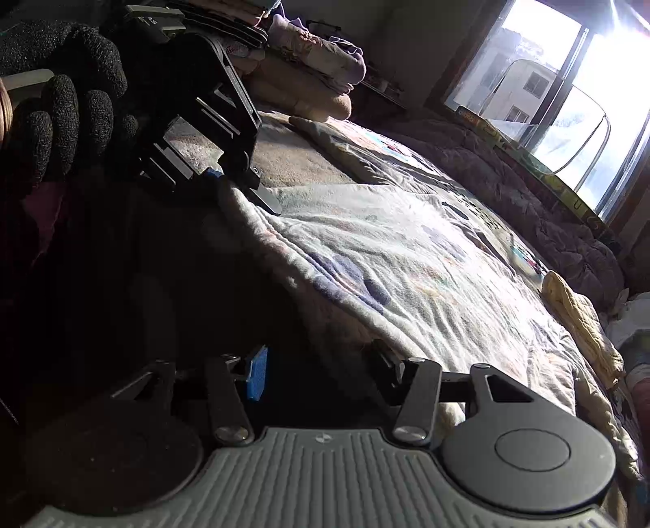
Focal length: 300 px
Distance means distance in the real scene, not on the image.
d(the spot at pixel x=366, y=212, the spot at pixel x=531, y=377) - 19.8 cm
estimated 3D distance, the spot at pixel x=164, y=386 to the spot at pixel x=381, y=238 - 19.6 cm
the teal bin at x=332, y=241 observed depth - not in view
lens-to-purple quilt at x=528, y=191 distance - 139.2 cm
